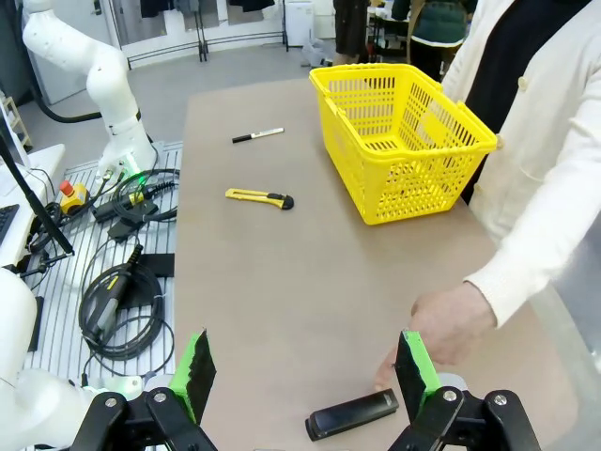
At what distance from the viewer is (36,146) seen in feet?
8.805

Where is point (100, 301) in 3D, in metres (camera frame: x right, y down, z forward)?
(-0.424, 0.144, 0.630)

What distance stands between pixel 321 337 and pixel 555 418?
1.326 feet

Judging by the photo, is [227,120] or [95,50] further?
[227,120]

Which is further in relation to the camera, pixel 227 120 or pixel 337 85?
pixel 227 120

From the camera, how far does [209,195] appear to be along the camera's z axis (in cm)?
70.0

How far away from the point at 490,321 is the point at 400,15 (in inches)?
106.16

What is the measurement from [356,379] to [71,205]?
0.902m

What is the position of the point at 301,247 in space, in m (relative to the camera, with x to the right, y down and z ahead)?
(0.003, 0.025, 0.601)

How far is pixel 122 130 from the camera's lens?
85.2cm

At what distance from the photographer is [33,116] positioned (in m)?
3.231

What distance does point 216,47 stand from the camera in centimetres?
382.1

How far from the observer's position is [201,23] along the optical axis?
350.3 cm

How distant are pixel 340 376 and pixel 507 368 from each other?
0.865ft

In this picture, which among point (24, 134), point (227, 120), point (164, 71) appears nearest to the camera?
point (227, 120)

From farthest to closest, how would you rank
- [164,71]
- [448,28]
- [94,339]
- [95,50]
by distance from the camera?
[164,71]
[448,28]
[95,50]
[94,339]

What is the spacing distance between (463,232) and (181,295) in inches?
20.84

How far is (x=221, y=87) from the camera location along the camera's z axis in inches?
119.85

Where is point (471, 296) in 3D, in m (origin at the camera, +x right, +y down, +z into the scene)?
(0.182, 0.067, 0.327)

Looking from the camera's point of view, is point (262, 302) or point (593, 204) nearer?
point (593, 204)

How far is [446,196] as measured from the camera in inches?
23.19

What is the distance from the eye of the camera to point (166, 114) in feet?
9.088

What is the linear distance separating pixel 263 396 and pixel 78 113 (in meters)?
3.893
